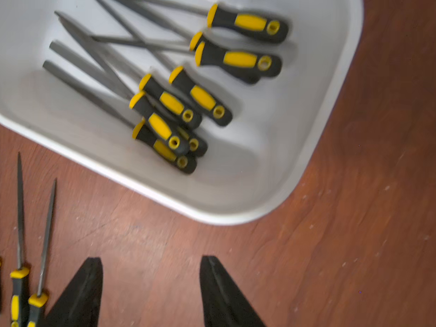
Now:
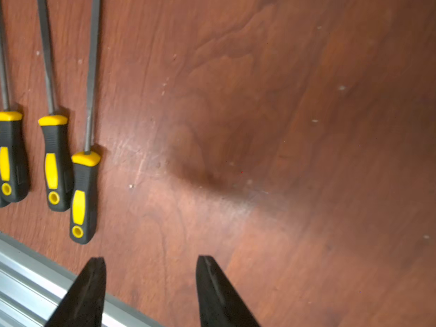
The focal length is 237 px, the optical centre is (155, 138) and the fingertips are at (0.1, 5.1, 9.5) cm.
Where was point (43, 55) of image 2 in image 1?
[17, 230]
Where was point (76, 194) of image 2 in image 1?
[29, 324]
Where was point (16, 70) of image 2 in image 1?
[0, 235]
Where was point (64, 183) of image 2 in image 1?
[22, 316]
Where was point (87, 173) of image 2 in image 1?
[37, 310]
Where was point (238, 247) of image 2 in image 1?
out of view
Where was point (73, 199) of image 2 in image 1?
out of view
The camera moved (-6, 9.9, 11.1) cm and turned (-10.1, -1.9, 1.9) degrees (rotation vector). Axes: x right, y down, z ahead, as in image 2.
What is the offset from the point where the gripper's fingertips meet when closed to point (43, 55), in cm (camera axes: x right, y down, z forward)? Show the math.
In image 1: (17, 230)
Lens distortion: small, but non-square pixels can throw off triangulation
Depth by eye ≈ 15.2 cm
Right of the camera ≈ -7.2 cm
Down from the camera ≈ -5.0 cm
From the fingertips = (right, down, depth) − fingertips = (-7.2, -5.0, 15.2) − (0.1, 5.1, 9.5) = (-7.3, -10.1, 5.7) cm
If I closed now, would that point be between the fingertips? no
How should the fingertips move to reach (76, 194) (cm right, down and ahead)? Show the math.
In image 1: (29, 324)
Lens distortion: small, but non-square pixels can throw off triangulation
Depth by eye ≈ 15.5 cm
Right of the camera ≈ -5.2 cm
Down from the camera ≈ 3.4 cm
From the fingertips = (right, down, depth) − fingertips = (-5.2, 3.4, 15.5) − (0.1, 5.1, 9.5) = (-5.3, -1.7, 6.0) cm
If I closed now, would that point be between the fingertips? no
